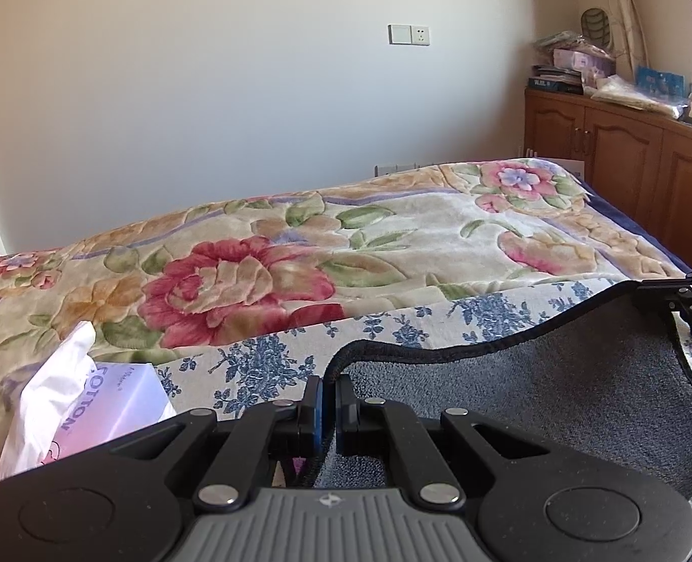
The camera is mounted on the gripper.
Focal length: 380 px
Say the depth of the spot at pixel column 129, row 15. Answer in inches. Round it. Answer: 36
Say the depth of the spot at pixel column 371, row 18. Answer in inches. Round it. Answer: 45
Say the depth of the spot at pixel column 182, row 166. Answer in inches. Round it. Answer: 49
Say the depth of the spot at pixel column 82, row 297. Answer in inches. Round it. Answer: 18
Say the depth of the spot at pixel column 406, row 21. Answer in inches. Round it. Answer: 46
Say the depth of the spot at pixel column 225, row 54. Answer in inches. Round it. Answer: 43
